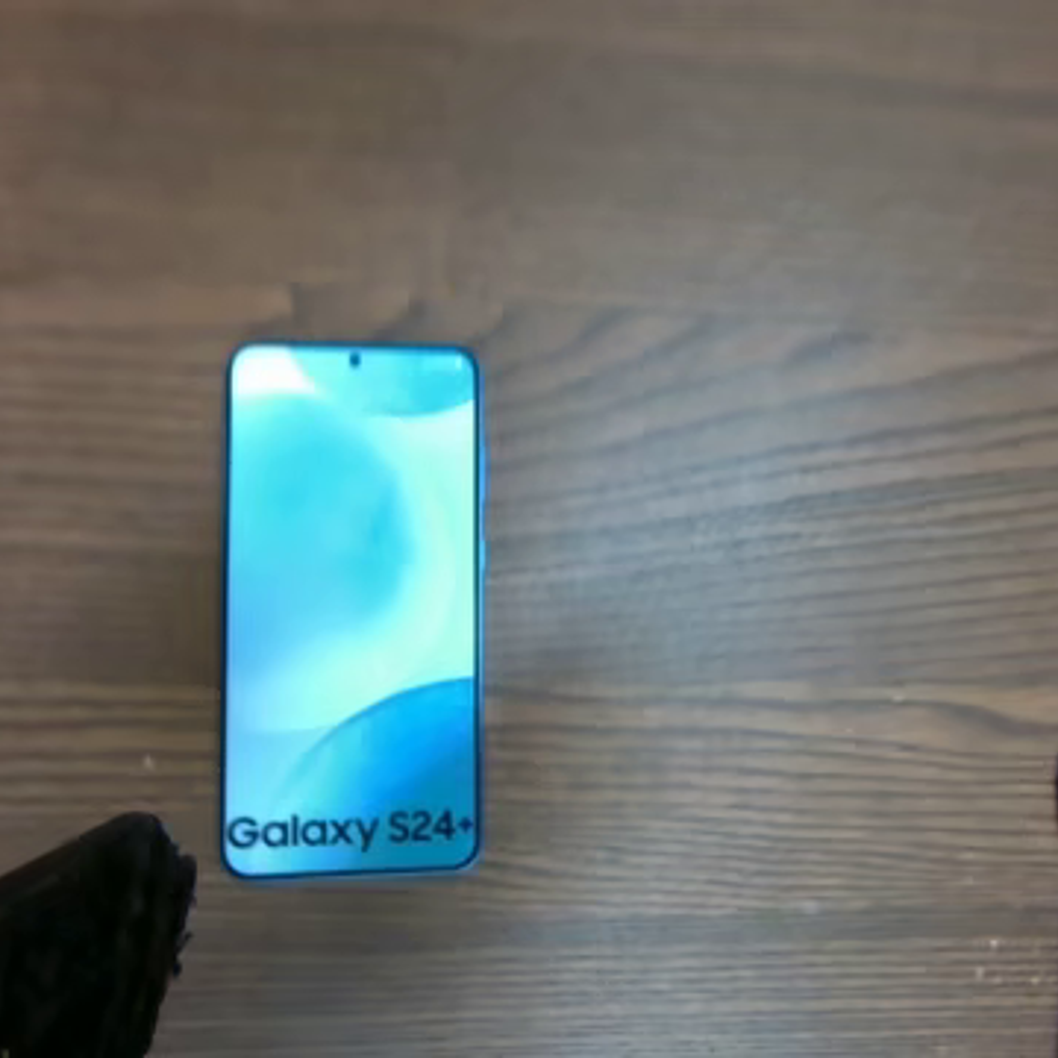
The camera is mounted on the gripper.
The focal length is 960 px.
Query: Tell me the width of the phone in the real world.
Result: 7.4 cm
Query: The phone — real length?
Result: 15.6 cm
